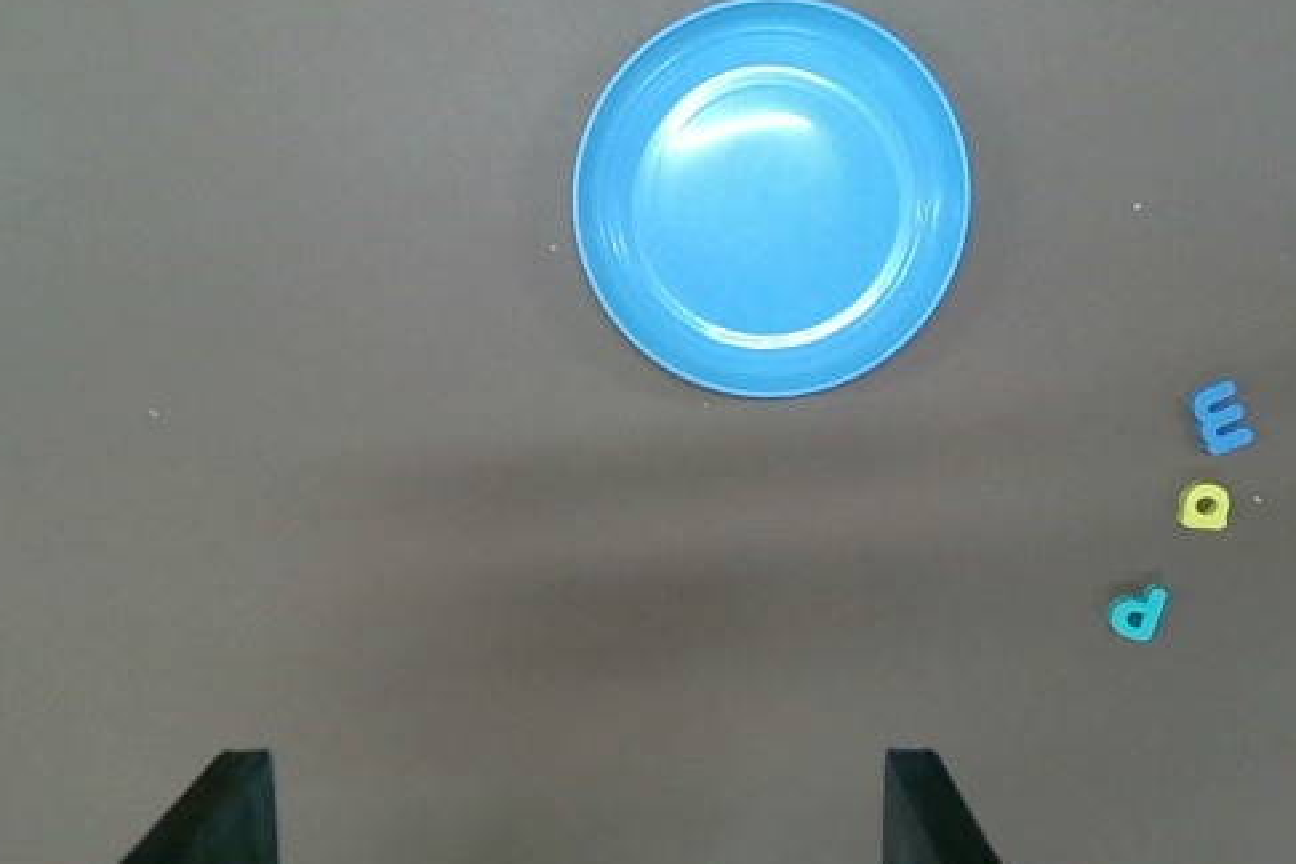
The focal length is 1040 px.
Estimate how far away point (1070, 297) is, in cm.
54.3
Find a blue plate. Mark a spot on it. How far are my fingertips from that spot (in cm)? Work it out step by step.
Where the fingertips would meet: at (583, 773), depth ≈ 16.4 cm
Blue plate: at (774, 193), depth ≈ 53.1 cm
Ahead = object depth - fingertip depth = 53.1 - 16.4 = 36.7 cm
Right of the fingertips ≈ 7.5 cm
Down from the fingertips ≈ -15.9 cm
Total distance = √(ahead² + right² + down²) = √(36.7² + 7.5² + (-15.9)²) = 40.7 cm
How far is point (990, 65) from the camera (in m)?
0.52
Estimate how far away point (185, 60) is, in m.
0.53
